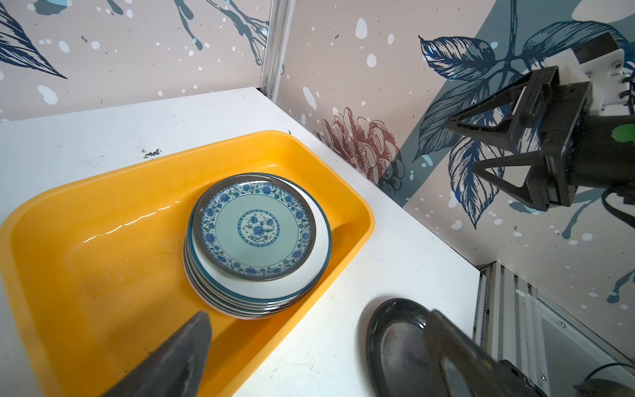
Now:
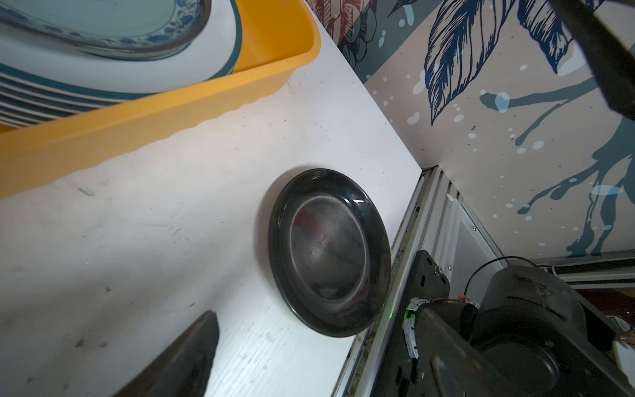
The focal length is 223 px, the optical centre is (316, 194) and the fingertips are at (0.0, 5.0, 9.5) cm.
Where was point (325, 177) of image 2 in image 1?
[396, 307]
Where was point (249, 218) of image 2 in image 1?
[350, 349]
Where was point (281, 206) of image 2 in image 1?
[371, 334]
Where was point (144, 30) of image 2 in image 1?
[280, 259]
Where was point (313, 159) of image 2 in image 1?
[384, 289]
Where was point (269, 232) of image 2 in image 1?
[367, 357]
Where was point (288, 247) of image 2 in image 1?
[381, 367]
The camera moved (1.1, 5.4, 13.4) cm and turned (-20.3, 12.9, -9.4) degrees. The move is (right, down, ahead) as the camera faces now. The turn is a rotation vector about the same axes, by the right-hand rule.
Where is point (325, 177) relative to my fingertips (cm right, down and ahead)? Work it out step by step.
Same point in image 1: (396, 307)
Lens distortion: small, but non-square pixels can throw off triangulation
Depth: about 23.6 cm
Right of the camera: about 1.0 cm
Down from the camera: about -1.6 cm
From the fingertips = (right, down, depth) - fingertips = (1.0, -1.6, 23.6) - (0.0, 5.0, 9.5) = (1.0, -6.6, 14.1) cm
Between the fingers? no
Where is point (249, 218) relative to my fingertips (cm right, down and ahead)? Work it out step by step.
Same point in image 1: (350, 349)
Lens distortion: small, but non-square pixels can throw off triangulation
Depth: about 19.5 cm
Right of the camera = (x - centre x) * depth / focal length = (249 - 316) * 19.5 / 223 = -5.9 cm
Down from the camera = (y - centre y) * depth / focal length = (218 - 194) * 19.5 / 223 = 2.1 cm
From the fingertips = (right, down, depth) - fingertips = (-5.9, 2.1, 19.5) - (0.0, 5.0, 9.5) = (-5.9, -2.9, 10.0) cm
Between the fingers? no
